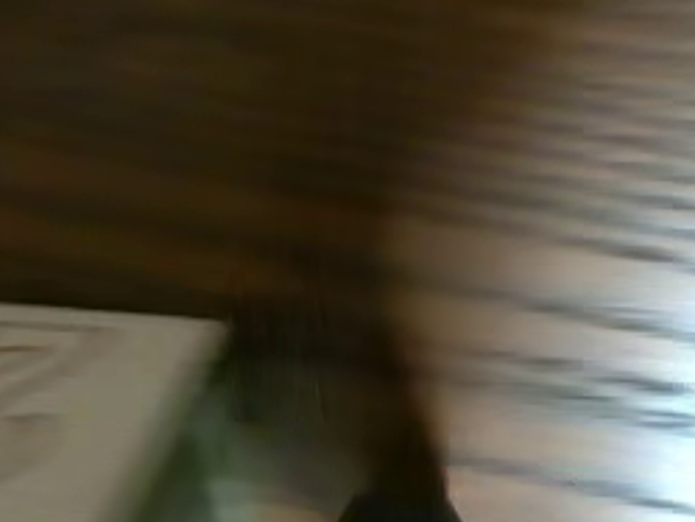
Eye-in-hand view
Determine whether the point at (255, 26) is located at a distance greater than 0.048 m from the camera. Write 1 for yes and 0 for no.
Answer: 1
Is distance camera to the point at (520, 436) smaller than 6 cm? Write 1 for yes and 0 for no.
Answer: 0
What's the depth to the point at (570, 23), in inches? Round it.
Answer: approximately 3 in
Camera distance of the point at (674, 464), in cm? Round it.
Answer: approximately 9 cm
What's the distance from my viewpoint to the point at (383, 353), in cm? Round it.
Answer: approximately 9 cm
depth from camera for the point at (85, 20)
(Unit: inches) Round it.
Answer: approximately 3 in
